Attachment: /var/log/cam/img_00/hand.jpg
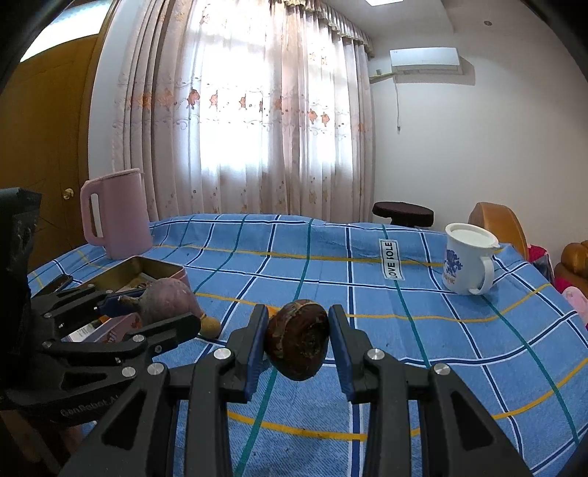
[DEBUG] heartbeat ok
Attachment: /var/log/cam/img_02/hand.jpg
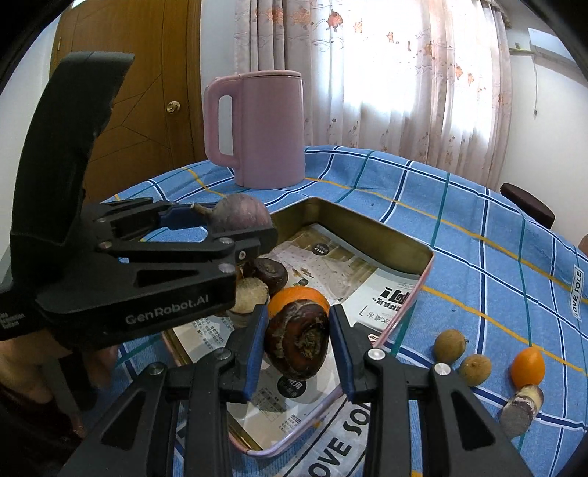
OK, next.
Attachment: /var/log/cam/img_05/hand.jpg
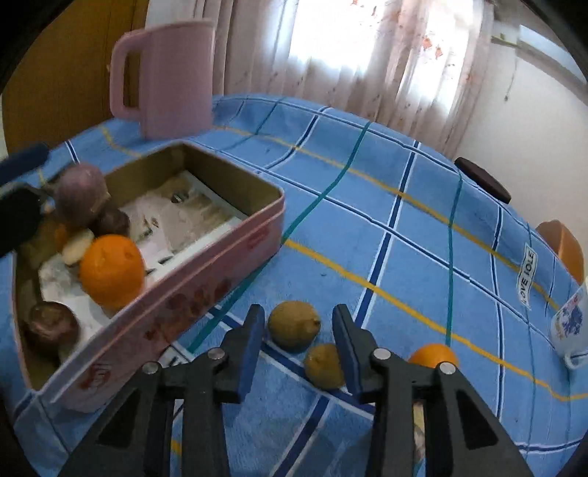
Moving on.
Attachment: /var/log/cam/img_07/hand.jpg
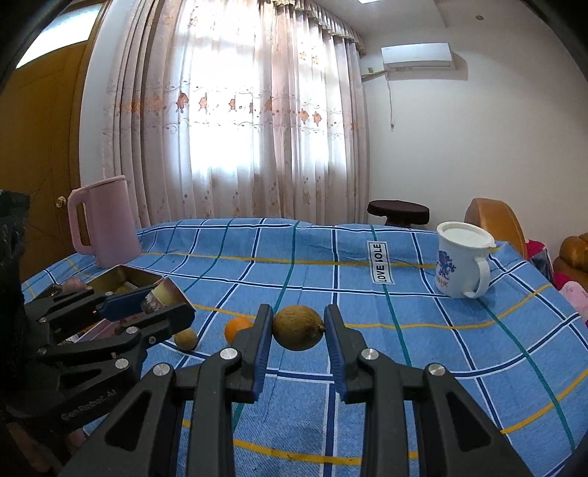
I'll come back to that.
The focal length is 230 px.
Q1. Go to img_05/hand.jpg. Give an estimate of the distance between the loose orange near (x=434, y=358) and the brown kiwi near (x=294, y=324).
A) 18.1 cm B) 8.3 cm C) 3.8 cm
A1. B

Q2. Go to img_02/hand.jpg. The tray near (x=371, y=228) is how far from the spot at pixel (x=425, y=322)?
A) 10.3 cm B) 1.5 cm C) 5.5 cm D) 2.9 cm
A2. A

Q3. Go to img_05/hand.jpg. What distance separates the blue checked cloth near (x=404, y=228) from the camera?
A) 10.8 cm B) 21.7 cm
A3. B

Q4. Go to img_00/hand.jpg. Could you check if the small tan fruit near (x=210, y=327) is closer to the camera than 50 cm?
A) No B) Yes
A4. B

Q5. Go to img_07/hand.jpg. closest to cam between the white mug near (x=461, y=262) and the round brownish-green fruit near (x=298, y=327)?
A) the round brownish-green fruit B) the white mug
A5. A

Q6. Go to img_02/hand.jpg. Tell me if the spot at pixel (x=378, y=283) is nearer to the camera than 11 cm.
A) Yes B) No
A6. B

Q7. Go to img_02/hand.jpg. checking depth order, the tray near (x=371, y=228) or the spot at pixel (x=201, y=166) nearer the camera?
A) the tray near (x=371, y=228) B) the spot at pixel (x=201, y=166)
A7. A

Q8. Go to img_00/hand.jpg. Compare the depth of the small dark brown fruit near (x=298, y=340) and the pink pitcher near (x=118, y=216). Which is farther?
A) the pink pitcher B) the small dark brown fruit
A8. A

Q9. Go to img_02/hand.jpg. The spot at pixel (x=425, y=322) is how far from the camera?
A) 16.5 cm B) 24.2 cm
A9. A

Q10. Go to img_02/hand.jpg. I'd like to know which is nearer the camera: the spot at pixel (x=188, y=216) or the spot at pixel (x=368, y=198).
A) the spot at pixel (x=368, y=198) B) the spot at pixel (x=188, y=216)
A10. B

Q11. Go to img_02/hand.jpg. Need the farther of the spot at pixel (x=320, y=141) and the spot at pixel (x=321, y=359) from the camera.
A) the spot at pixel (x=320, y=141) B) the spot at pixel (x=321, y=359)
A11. A

